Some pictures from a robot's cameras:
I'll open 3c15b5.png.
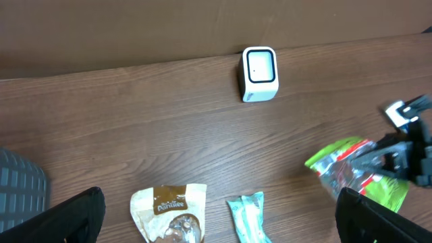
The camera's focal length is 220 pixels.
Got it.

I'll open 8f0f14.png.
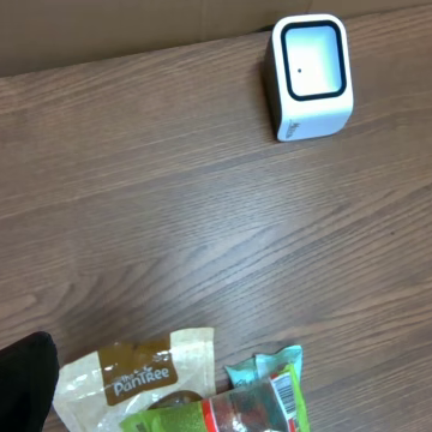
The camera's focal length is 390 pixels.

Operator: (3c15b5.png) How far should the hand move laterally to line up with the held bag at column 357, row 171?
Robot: right: 24.4 cm
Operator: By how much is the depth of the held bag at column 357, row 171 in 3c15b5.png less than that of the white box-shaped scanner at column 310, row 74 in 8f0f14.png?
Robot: 6.1 cm
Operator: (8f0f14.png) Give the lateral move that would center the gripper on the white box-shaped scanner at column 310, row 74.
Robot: right: 5.9 cm
